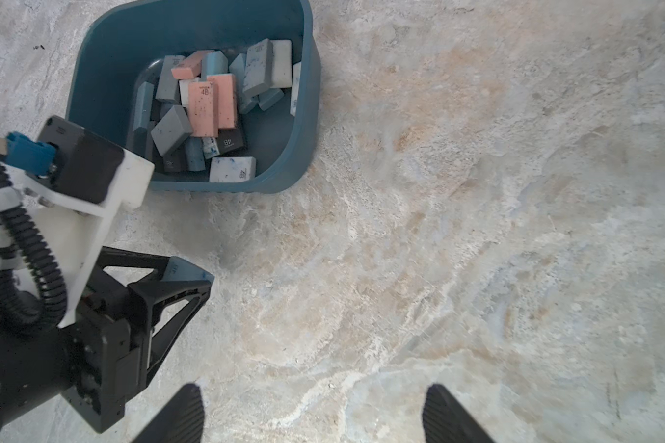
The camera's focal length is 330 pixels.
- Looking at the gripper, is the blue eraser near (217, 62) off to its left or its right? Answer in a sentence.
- To bring the tool in line with the blue eraser near (217, 62), nudge it left.
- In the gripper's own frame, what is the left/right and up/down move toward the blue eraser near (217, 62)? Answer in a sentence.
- The sideways and vertical offset from the gripper's axis to the blue eraser near (217, 62) is 9.6 centimeters to the left and 6.8 centimeters up.
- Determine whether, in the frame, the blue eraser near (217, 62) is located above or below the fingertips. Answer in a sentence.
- The blue eraser near (217, 62) appears above the fingertips in the frame.
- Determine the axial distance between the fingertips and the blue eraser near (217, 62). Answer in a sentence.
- Along where the gripper points, the separation between its tips and the blue eraser near (217, 62) is 27.8 centimeters.
